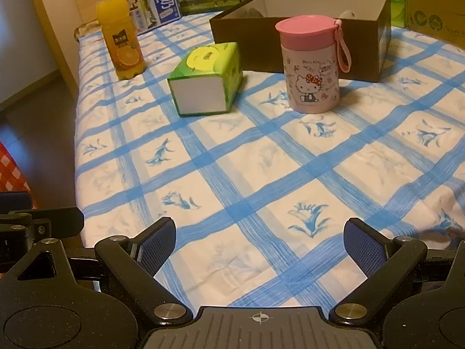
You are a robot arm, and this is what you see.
If you swept your gaze across the photo from one side edge to the other, which edge, left or right, should you start from to reach the cup as early as possible?

right

Suppose the robot picks up the cup, then the tissue pack. Which way does its hand move between the picks, right or left?

left

